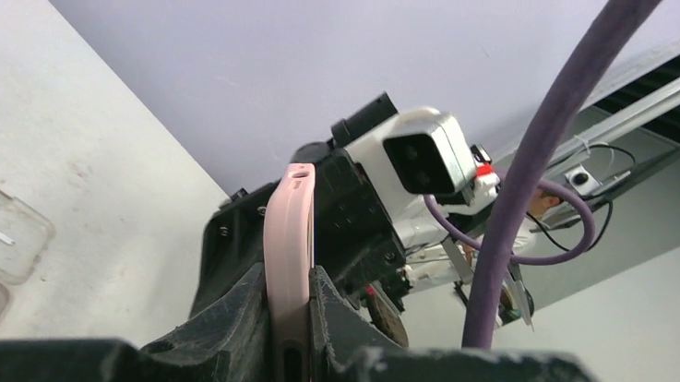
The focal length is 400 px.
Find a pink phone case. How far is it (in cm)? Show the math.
Location: (288, 246)
Opposite edges: (268, 302), (307, 303)
Apparent size = √((307 − 268)² + (303 − 302)²) = 39 px
True size ≈ 1.0 cm
Distance = focal length × true size ÷ apparent size = 400 × 1.0 ÷ 39 = 10.3 cm
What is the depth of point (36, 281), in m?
0.338
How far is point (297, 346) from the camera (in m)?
0.106
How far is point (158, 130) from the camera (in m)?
0.661
